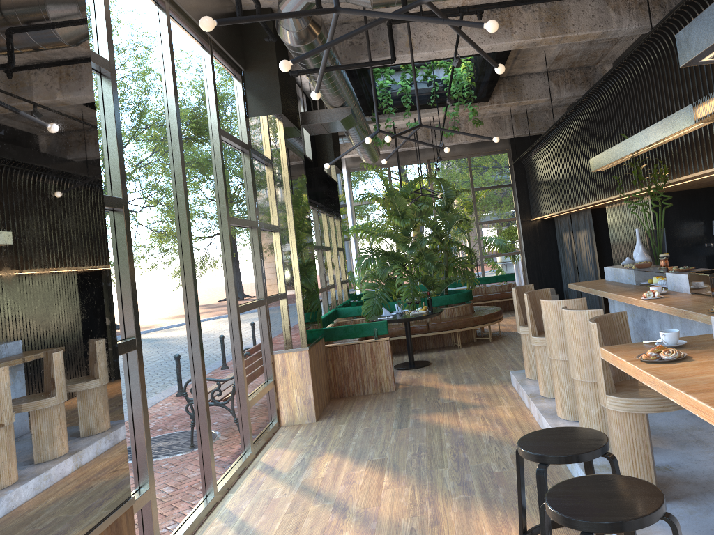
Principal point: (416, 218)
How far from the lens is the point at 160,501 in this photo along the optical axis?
3733 mm

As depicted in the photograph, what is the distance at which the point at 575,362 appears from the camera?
4.22 meters

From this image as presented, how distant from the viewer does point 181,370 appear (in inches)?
168

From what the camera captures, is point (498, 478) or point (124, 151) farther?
point (498, 478)

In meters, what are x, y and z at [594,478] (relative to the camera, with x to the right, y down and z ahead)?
(0.68, 1.00, 2.36)

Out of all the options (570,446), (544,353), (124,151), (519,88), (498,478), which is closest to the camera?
(570,446)

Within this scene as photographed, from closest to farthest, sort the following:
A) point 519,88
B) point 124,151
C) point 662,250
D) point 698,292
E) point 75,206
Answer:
point 75,206
point 124,151
point 698,292
point 662,250
point 519,88

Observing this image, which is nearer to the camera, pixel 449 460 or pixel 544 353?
pixel 449 460

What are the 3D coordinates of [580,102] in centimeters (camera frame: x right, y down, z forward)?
(235, -166, 887)

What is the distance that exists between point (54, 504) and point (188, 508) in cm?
232

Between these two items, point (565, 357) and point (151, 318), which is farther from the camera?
point (565, 357)

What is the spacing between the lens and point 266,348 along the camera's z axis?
21.1 ft

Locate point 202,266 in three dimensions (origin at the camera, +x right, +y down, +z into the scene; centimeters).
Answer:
(-170, 39, 492)

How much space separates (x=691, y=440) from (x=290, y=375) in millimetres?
3911

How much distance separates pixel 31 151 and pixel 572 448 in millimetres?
2448

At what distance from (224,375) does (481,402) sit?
2686 millimetres

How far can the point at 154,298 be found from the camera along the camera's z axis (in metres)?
3.99

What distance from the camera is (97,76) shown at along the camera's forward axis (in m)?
3.60

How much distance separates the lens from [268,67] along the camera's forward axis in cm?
665

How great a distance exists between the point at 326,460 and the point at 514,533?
2.14 m

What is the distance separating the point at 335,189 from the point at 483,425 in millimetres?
5869

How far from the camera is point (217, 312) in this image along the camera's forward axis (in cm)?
515

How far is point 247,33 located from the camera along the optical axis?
6.67 m
